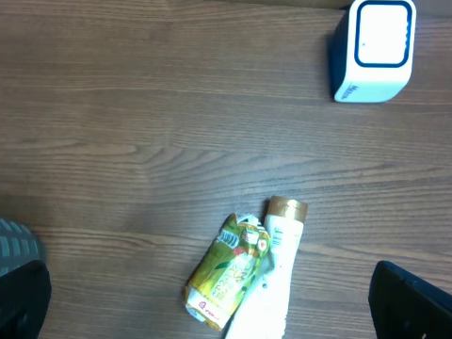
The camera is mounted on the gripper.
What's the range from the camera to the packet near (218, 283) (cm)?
Depth: 36.0 centimetres.
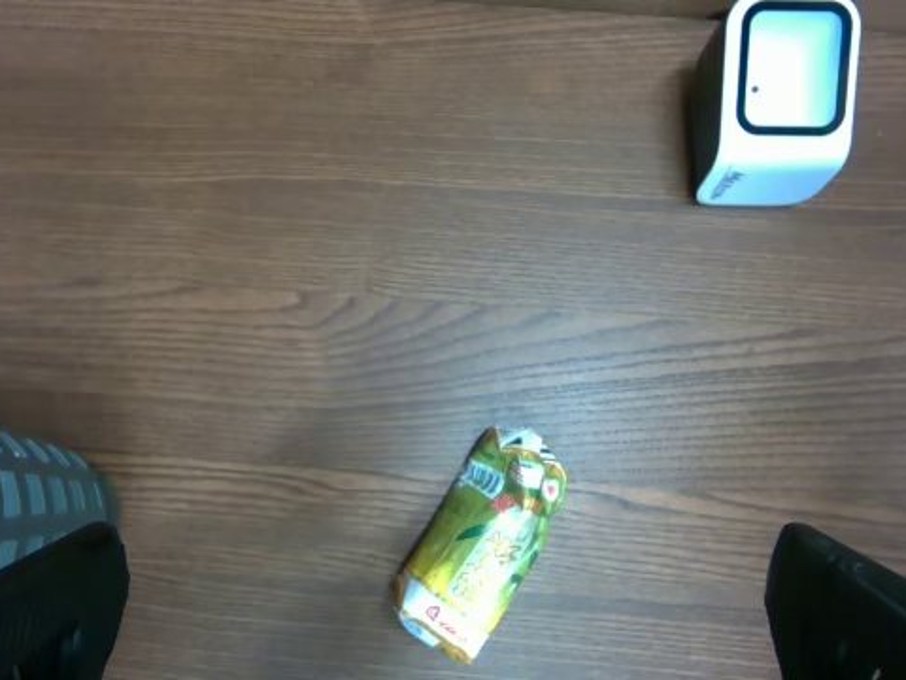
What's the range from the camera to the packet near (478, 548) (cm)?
Depth: 36.3 centimetres.
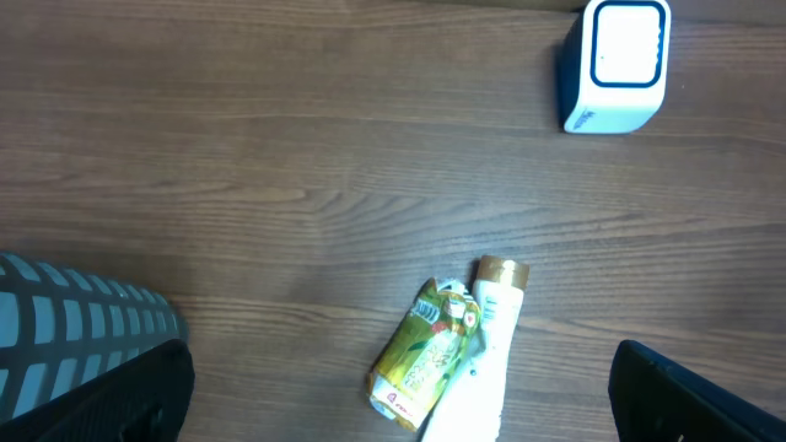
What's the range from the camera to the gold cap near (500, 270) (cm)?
Depth: 37.7 centimetres.
